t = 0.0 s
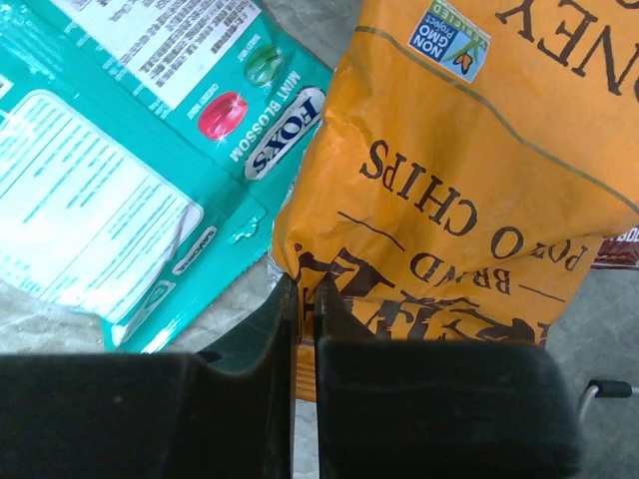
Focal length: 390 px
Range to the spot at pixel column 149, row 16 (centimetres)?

11.1 centimetres

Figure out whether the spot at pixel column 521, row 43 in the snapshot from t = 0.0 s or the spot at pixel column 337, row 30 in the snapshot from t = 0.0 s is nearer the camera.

the spot at pixel column 521, row 43 in the snapshot from t = 0.0 s

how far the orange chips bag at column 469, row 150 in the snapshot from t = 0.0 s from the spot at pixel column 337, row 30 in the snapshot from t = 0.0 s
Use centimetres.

7.5 centimetres

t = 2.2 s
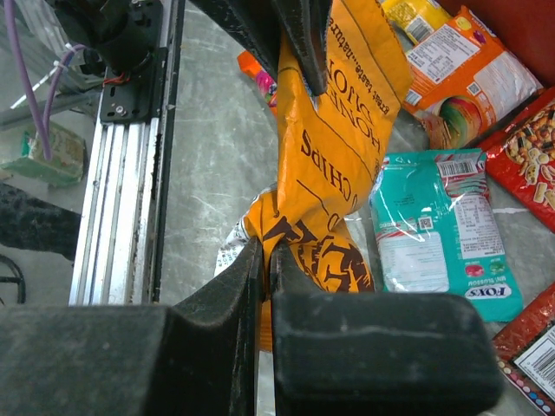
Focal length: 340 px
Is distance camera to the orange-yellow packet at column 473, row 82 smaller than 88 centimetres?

yes

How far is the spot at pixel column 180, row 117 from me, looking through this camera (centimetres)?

44.5 centimetres

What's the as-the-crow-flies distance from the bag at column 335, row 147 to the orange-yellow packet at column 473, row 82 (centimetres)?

27.3 centimetres

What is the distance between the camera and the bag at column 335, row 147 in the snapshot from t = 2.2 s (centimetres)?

17.1 centimetres

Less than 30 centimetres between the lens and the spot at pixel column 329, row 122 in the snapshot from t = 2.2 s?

yes

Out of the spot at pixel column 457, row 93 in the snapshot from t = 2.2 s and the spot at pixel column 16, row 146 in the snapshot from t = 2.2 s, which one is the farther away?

the spot at pixel column 16, row 146 in the snapshot from t = 2.2 s

